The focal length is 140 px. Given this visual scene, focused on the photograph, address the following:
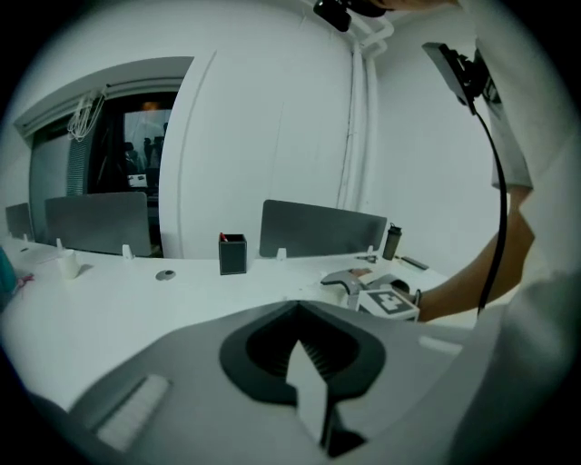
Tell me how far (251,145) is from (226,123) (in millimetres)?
166

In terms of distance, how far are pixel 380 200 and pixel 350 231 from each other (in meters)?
0.59

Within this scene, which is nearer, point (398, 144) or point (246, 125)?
point (246, 125)

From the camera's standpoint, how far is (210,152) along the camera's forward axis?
0.54m

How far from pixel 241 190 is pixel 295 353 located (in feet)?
2.25

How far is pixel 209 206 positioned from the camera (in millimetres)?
606

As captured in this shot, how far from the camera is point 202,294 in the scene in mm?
311

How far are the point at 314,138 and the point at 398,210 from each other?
0.80m

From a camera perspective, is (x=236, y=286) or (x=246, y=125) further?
(x=246, y=125)

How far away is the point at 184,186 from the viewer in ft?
1.73

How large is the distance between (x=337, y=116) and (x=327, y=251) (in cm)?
92.1

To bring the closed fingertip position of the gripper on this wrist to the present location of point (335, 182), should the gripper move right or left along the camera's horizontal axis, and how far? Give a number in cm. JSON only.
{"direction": "right", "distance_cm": 28.6}

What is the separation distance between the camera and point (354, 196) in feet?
3.21

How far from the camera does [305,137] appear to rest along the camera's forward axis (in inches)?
28.52

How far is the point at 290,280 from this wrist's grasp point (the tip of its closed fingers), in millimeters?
359

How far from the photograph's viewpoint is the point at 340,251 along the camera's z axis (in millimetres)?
708

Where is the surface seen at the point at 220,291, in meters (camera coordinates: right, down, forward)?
(-0.202, 0.167, 0.337)

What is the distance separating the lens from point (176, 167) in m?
0.48

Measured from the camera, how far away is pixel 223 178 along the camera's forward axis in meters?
0.60

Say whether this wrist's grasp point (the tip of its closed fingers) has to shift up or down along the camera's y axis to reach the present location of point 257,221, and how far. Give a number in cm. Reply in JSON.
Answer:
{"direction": "up", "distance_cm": 11.3}

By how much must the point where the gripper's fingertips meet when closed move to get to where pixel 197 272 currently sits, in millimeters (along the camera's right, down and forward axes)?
(-328, 81, 286)

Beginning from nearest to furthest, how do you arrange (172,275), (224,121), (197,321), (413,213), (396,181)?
(197,321) → (172,275) → (224,121) → (413,213) → (396,181)

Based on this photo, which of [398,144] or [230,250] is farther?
[398,144]

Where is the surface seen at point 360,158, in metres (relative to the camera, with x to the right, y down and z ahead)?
(0.521, -0.565, 0.917)

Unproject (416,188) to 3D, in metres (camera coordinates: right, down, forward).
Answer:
(0.882, -0.312, 0.761)

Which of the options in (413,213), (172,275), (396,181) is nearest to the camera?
(172,275)

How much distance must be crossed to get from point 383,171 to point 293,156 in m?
0.80
